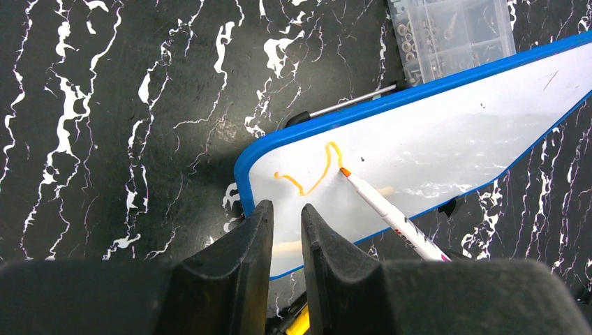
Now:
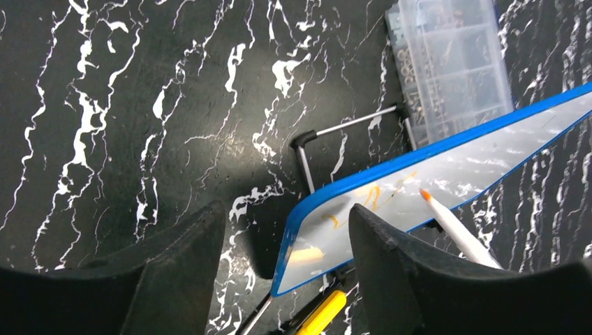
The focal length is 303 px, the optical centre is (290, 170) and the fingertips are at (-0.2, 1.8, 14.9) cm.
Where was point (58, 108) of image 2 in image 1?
[39, 94]
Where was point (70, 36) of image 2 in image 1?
[47, 17]
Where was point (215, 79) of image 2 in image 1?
[203, 60]
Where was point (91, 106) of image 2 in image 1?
[73, 91]
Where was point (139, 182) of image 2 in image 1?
[127, 170]
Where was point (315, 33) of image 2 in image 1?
[309, 8]
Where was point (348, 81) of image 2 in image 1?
[345, 59]
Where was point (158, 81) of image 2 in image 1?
[142, 63]
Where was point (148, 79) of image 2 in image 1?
[132, 61]
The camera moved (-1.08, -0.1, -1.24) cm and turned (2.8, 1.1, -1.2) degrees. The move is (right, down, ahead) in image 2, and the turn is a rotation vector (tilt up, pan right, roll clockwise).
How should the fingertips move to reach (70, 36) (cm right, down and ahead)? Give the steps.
In image 1: (47, 17)
Lens distortion: small
Corrected for the turn = (47, 17) rotated by (-2.8, -1.1, 1.2) degrees = (46, 28)
Disparity in x = 46 - 70 = -24 px
Pixels from centre = 46 - 290 = -244 px
Depth = (focal length * move right - pixels from centre * move ahead) / disparity = (303 * (-1.08) - (-244) * (-1.24)) / (-24) = (-327.24 - 302.56) / (-24) = -629.8 / (-24) = 26.2 cm
Right of the camera ~ -19.3 cm
Down from the camera ~ -11.8 cm
From the fingertips = (right, down, depth) - fingertips = (-19.3, -11.8, 26.2) - (-0.2, 1.8, 14.9) = (-19.1, -13.6, 11.3) cm
Between the fingers? no
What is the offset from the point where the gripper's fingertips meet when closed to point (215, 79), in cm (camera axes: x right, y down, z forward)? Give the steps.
In image 1: (203, 60)
Lens distortion: small
Corrected for the turn = (203, 60) rotated by (-2.8, -1.1, 1.2) degrees = (200, 74)
Disparity in x = 200 - 215 = -15 px
Pixels from centre = 200 - 290 = -90 px
Depth = (focal length * move right - pixels from centre * move ahead) / disparity = (303 * (-1.08) - (-90) * (-1.24)) / (-15) = (-327.24 - 111.6) / (-15) = -438.84 / (-15) = 29.3 cm
Right of the camera = (x - centre x) * depth / focal length = (215 - 290) * 29.3 / 303 = -7.3 cm
Down from the camera = (y - centre y) * depth / focal length = (79 - 170) * 29.3 / 303 = -8.8 cm
From the fingertips = (right, down, depth) - fingertips = (-7.3, -8.8, 29.3) - (-0.2, 1.8, 14.9) = (-7.1, -10.6, 14.4) cm
Between the fingers? no
